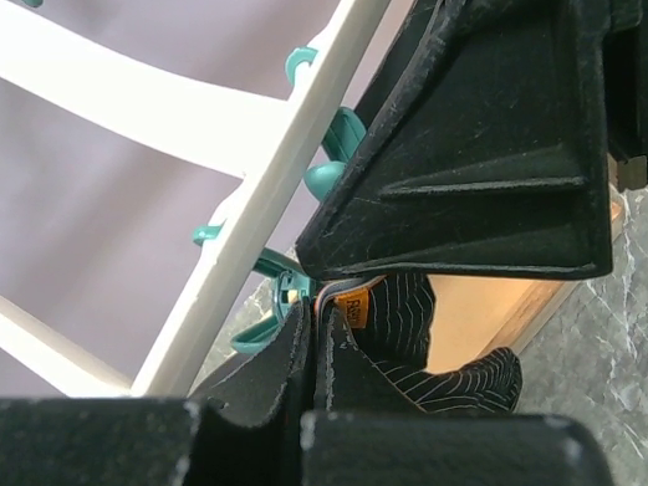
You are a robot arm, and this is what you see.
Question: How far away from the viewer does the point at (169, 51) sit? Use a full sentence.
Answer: Looking through the camera, the point at (169, 51) is about 18 inches away.

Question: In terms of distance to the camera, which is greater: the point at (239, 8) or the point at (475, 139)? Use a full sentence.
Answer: Comparing the point at (475, 139) and the point at (239, 8), the more distant object is the point at (239, 8).

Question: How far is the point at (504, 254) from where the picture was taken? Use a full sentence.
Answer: The point at (504, 254) has a depth from the camera of 5 inches.

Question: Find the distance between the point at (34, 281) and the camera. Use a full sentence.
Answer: The picture puts the point at (34, 281) at a depth of 19 inches.

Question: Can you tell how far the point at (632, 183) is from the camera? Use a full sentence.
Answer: The distance between the lens and the point at (632, 183) is 5 inches.

